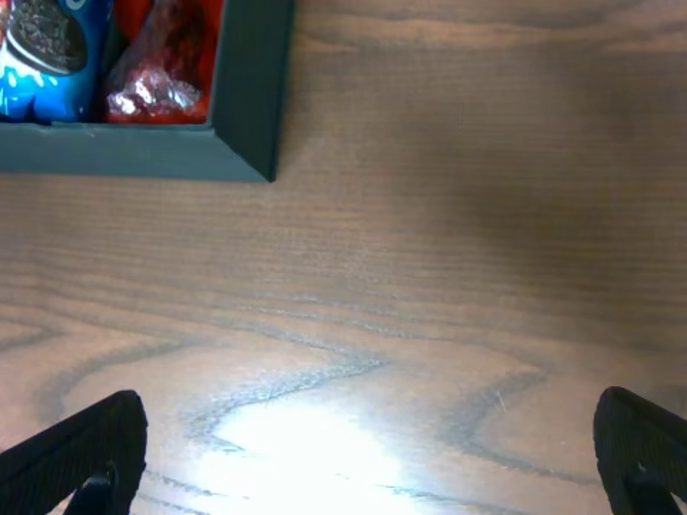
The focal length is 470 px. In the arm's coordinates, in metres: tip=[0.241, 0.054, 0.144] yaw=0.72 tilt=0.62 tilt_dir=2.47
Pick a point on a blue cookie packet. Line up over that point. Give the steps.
Blue cookie packet: at (47, 62)
Where the gripper would land: (401, 372)
Gap right in the picture ≈ -0.160 m
Gap up in the picture ≈ 0.145 m
Picture right, in the arm's axes = (cos(yaw), sin(yaw)) = (cos(0.72), sin(0.72)) = (0.752, 0.659)
Picture up, in the arm's axes = (-sin(yaw), cos(yaw)) = (-0.659, 0.752)
Move = gap right × picture right + gap up × picture up = -0.160 × (0.752, 0.659) + 0.145 × (-0.659, 0.752) = (-0.216, 0.004) m
Goal = tip + move = (0.241, 0.054) + (-0.216, 0.004) = (0.025, 0.058) m
Distance to move = √((-0.216)² + 0.004²) = 0.216 m
Lined up before the move (within 0.02 m)? 0.216 ≥ 0.02, so no
